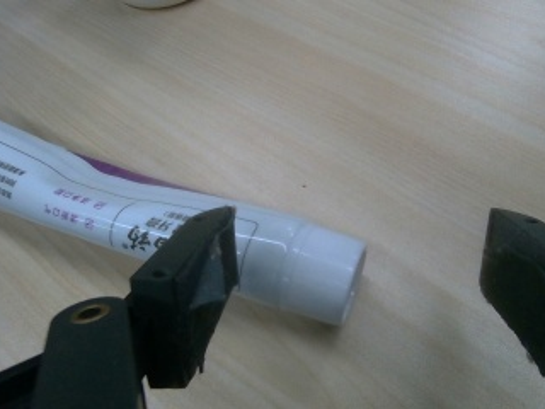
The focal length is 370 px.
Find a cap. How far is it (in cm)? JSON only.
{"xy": [326, 254], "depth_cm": 10.9}
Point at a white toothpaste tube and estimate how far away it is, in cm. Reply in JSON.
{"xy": [97, 201], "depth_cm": 12.0}
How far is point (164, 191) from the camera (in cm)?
13.1
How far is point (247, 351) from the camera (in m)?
0.124
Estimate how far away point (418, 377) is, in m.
0.117
